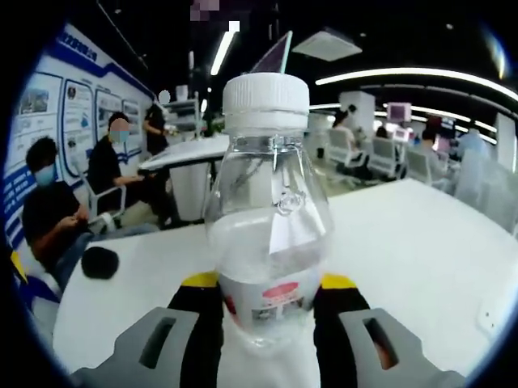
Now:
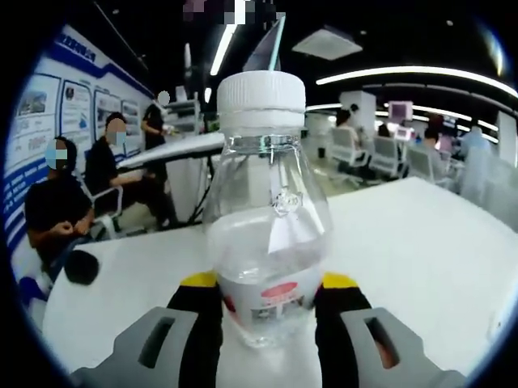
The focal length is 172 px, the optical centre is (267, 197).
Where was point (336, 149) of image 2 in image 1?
[333, 150]
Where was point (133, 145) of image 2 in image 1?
[134, 144]
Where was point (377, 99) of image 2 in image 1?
[376, 100]
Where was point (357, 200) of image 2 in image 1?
[354, 201]
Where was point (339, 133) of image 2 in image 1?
[336, 134]
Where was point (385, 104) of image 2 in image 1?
[384, 105]
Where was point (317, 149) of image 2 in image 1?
[316, 149]
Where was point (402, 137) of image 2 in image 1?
[400, 137]
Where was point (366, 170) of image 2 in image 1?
[363, 171]
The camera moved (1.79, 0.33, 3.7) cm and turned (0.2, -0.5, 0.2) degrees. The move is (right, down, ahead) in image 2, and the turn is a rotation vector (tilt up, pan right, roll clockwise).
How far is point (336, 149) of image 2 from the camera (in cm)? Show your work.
In image 1: (333, 150)
Lens distortion: too large to triangulate
Depth ≈ 227.8 cm
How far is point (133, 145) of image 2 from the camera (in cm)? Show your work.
In image 1: (134, 144)
Lens distortion: too large to triangulate
Depth ≈ 270.9 cm
